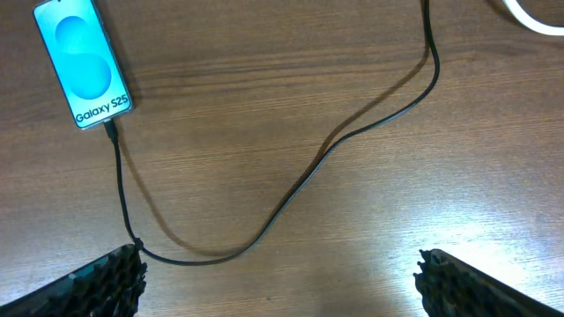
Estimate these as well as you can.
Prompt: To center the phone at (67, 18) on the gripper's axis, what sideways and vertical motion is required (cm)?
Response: 23.9 centimetres left, 8.2 centimetres up

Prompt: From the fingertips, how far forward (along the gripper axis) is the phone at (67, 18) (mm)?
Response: 280 millimetres

